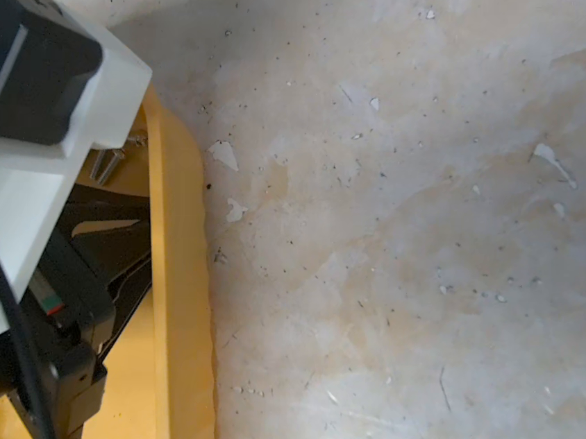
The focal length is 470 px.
distance from camera to the spot at pixel (475, 435):
0.20 metres.
deeper object, the spot at pixel (224, 123) vs the spot at pixel (381, 405):
The spot at pixel (224, 123).
dist the spot at pixel (348, 234) to the spot at pixel (224, 123):
0.08 metres.
lens-to-spot at pixel (328, 291) distance:
0.22 metres.
the spot at pixel (381, 405) → the spot at pixel (271, 290) length:
0.06 metres.
3D distance between the spot at pixel (550, 65) and the spot at pixel (475, 435):
0.14 metres.
the spot at pixel (550, 65) camera distance:
0.21 metres.
camera-to-spot at pixel (271, 290) distance:
0.22 metres.
